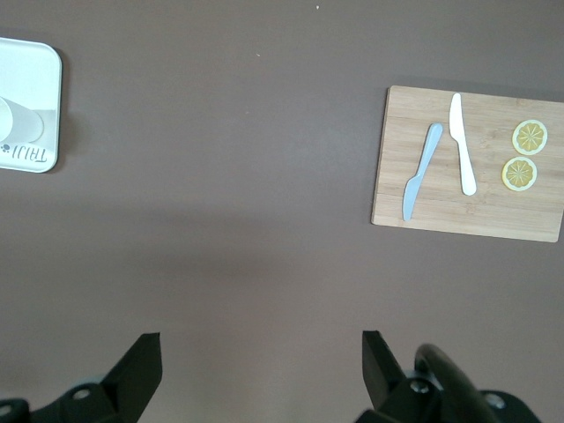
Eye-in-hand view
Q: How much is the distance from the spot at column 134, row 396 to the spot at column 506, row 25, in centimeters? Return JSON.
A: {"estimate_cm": 72.6}
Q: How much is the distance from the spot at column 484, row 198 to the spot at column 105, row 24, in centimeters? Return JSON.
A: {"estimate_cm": 72.2}
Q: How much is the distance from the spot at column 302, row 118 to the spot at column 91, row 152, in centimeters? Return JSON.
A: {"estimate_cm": 38.2}
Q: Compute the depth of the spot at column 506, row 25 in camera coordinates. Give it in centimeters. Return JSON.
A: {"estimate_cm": 56.8}
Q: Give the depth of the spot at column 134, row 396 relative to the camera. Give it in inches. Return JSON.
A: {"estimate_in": 4.8}
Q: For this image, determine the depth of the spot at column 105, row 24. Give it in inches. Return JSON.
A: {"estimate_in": 22.8}
